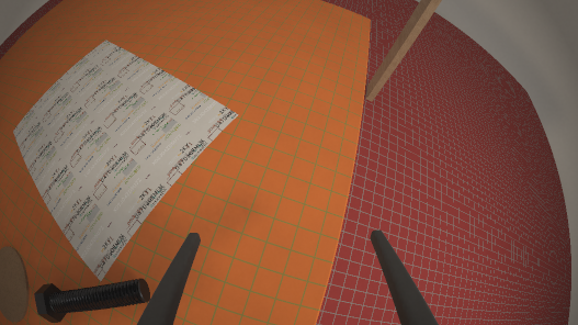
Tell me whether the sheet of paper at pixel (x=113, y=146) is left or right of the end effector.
I'd say left.

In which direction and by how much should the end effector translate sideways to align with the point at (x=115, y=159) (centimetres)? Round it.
It's 17cm left.

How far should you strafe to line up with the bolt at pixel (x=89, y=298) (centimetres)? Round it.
Should be 15cm left.

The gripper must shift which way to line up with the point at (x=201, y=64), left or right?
Left.

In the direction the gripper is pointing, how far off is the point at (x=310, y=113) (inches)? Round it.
That'd be 6in.

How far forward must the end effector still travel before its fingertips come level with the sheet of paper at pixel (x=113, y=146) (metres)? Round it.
Roughly 0.09m ahead of the tips.

